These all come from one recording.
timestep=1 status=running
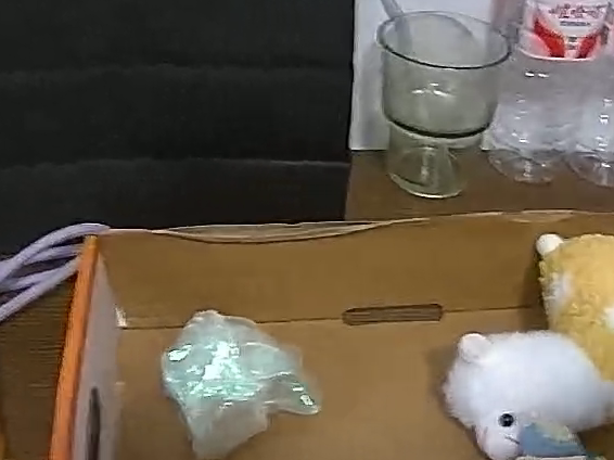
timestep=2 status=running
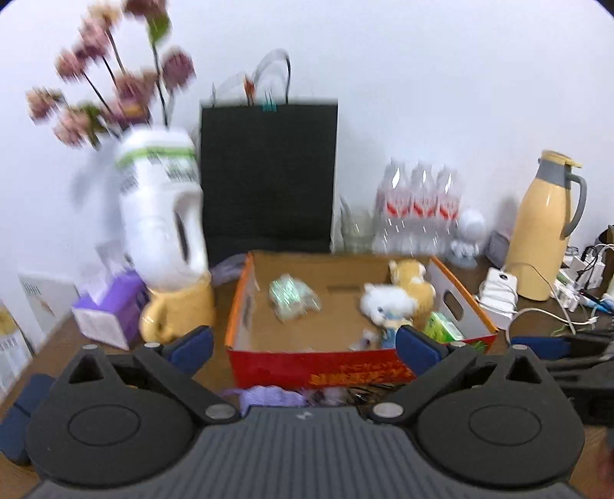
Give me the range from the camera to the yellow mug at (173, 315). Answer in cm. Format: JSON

{"value_cm": 36.0}

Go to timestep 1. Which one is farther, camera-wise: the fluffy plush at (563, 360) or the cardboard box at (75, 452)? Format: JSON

{"value": "fluffy plush"}

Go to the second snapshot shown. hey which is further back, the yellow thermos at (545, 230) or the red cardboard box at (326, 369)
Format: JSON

{"value": "yellow thermos"}

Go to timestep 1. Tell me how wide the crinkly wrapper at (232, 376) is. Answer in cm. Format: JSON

{"value_cm": 6.2}

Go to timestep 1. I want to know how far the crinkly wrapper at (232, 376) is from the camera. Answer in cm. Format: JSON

{"value_cm": 36.6}

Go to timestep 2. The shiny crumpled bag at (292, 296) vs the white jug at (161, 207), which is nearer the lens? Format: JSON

{"value": "white jug"}

